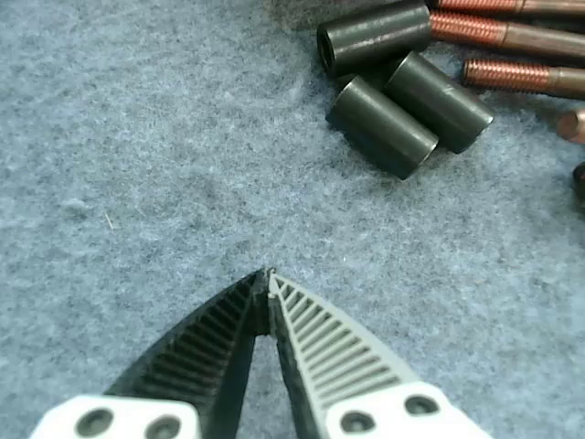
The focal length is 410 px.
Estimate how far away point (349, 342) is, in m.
0.096
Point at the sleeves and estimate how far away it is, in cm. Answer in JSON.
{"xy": [402, 101], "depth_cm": 13.4}
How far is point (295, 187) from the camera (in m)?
0.140
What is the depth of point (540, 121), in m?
0.146
